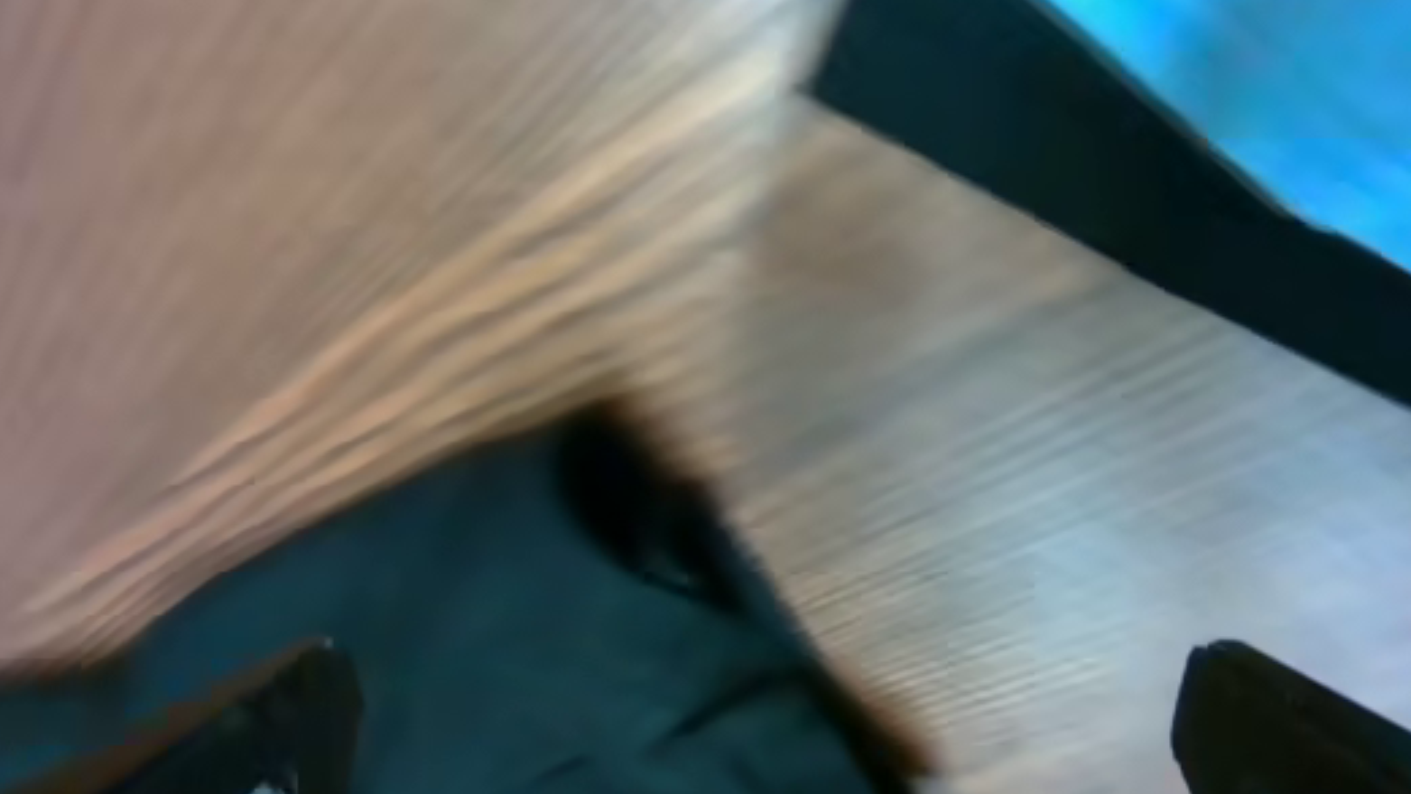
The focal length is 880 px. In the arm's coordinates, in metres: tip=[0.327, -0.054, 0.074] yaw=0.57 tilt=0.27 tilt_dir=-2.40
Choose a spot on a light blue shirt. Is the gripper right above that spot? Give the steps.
Light blue shirt: pixel (1341, 66)
Spot straight below the gripper: (886, 356)
Gap right in the picture ≈ 0.061 m
Gap up in the picture ≈ 0.056 m
Picture right, in the arm's axes = (cos(yaw), sin(yaw)) = (cos(0.57), sin(0.57)) = (0.842, 0.540)
Picture up, in the arm's axes = (-sin(yaw), cos(yaw)) = (-0.540, 0.842)
Move = gap right * picture right + gap up * picture up = 0.061 * (0.842, 0.540) + 0.056 * (-0.540, 0.842) = (0.021, 0.080) m
Target = tip + move = (0.327, -0.054) + (0.021, 0.080) = (0.348, 0.026) m
Distance to move = sqrt(0.021^2 + 0.080^2) = 0.083 m
Lined up (within 0.02 m)? 0.083 >= 0.02, so no
